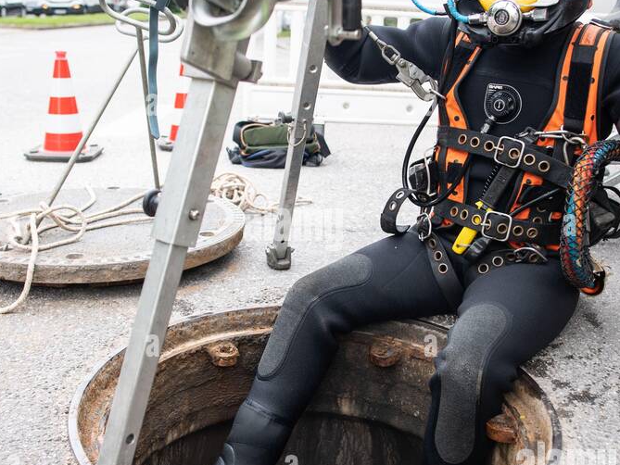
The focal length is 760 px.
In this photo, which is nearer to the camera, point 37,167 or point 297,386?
point 297,386

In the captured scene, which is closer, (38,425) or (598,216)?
(38,425)

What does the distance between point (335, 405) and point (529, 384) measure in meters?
0.85

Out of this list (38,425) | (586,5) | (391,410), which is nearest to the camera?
(38,425)

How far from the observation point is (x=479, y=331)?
214 centimetres

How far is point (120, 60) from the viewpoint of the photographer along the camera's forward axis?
14806 millimetres

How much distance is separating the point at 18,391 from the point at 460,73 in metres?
1.72

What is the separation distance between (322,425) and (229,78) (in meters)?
1.85

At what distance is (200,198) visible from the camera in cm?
143

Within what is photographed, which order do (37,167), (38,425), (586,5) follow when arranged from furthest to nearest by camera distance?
(37,167) > (586,5) > (38,425)

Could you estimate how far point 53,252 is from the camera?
9.81 ft

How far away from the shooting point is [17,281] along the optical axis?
9.26 feet

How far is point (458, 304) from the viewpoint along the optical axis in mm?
2552

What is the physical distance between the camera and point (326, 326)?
94.5 inches

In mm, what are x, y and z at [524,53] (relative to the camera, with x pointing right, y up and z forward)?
(684, 571, 2470)

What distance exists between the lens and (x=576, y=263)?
2259mm

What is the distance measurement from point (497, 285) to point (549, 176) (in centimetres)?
37

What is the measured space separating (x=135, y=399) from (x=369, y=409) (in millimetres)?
1552

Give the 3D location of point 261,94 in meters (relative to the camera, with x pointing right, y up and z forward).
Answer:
(-0.42, 1.20, 6.63)

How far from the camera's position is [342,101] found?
6.46 metres

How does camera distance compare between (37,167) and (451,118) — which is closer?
(451,118)

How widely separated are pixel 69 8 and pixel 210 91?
131 feet

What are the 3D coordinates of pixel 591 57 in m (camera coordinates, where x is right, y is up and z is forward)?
(0.86, 0.53, 2.36)
